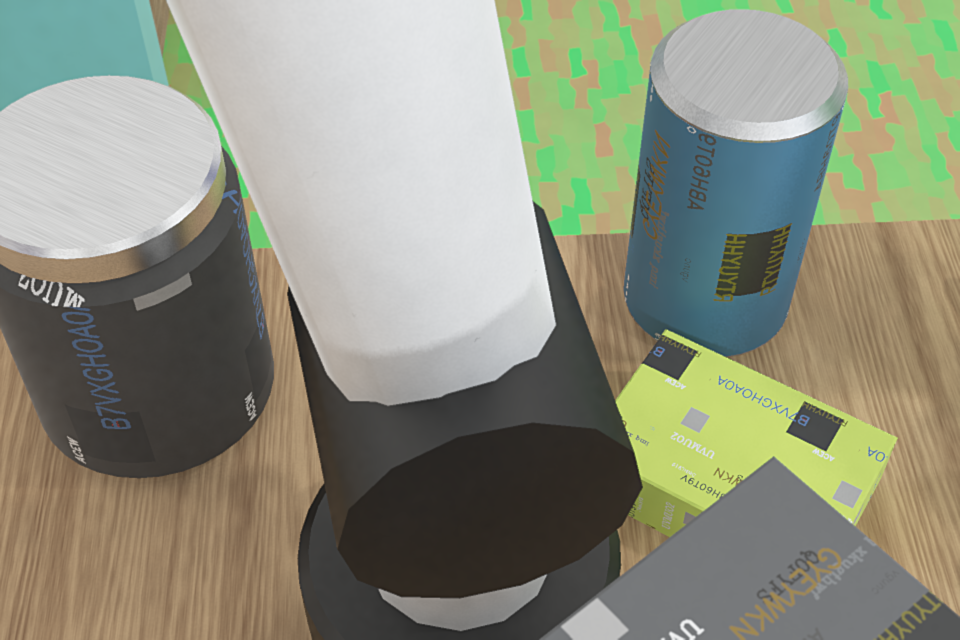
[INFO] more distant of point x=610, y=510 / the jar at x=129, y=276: The jar at x=129, y=276
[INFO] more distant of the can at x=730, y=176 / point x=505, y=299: The can at x=730, y=176
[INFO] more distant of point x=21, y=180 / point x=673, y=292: Point x=673, y=292
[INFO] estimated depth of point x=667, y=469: 47 centimeters
